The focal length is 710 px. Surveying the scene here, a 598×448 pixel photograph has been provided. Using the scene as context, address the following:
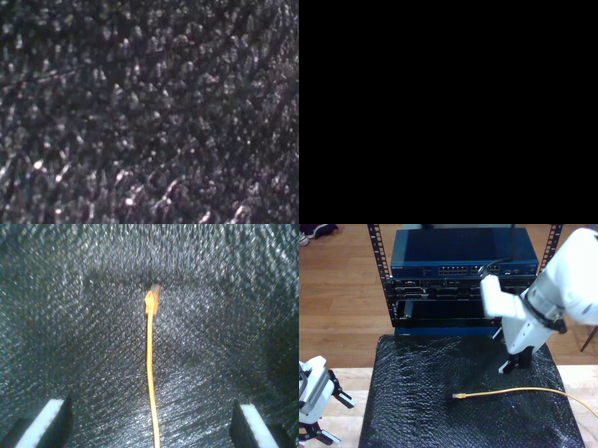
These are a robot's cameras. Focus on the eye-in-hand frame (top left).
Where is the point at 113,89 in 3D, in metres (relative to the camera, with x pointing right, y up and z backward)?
(-0.014, 0.009, -0.279)

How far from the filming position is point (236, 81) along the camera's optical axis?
0.284 meters

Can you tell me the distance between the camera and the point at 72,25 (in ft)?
0.952

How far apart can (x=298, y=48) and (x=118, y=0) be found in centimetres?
7.7

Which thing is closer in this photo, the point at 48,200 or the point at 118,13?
the point at 48,200

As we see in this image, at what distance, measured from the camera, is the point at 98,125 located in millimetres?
273

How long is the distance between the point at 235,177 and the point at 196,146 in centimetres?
1.9

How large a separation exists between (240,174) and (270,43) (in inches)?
2.33

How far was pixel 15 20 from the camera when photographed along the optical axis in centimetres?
28.9

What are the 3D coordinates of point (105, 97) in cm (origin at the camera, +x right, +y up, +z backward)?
(-1.7, 0.6, -27.7)

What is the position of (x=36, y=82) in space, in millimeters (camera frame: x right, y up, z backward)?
(-43, 11, -279)

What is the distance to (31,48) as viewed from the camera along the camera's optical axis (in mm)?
284

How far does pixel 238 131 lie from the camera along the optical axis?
0.275 meters

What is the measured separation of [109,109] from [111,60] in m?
0.021

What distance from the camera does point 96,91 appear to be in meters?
0.278

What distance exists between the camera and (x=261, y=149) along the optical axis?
0.897ft

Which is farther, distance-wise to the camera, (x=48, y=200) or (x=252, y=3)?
(x=252, y=3)

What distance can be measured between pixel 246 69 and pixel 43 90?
0.264 feet

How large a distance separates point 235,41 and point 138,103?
49 mm

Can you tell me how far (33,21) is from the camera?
29.0 cm
